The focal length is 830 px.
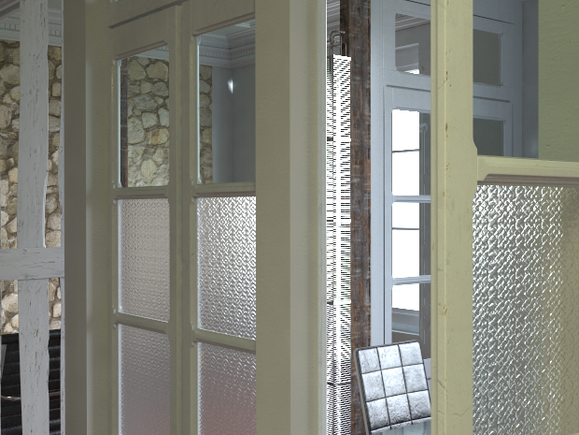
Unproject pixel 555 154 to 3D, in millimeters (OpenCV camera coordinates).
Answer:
(410, -97, 1286)

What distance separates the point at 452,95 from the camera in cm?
111

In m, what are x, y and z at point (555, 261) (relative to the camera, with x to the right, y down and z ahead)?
(0.41, 0.07, 1.29)

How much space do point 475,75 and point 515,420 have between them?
1.66 ft

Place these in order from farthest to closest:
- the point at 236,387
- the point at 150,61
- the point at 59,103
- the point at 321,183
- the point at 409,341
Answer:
the point at 59,103 → the point at 409,341 → the point at 150,61 → the point at 236,387 → the point at 321,183

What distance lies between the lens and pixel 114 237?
2.87 metres

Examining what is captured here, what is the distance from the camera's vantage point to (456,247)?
1.11m

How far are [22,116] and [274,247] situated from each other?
1.54 metres

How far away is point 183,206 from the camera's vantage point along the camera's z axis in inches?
98.6

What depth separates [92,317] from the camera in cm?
286

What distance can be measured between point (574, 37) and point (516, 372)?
1.75 feet

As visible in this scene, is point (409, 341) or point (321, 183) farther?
point (409, 341)

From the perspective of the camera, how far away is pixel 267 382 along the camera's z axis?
2.06m

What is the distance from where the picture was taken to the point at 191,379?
8.15ft

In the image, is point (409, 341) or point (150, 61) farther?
point (409, 341)

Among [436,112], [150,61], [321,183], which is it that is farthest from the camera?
[150,61]

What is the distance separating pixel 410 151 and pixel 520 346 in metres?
3.22

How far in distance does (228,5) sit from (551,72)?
1.24 m

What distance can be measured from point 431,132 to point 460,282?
0.68 ft

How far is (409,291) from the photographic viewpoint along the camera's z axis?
4.39 m

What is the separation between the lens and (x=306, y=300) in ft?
6.62

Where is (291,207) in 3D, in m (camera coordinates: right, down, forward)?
(0.01, -0.02, 1.99)

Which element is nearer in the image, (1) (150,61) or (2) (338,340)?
(1) (150,61)
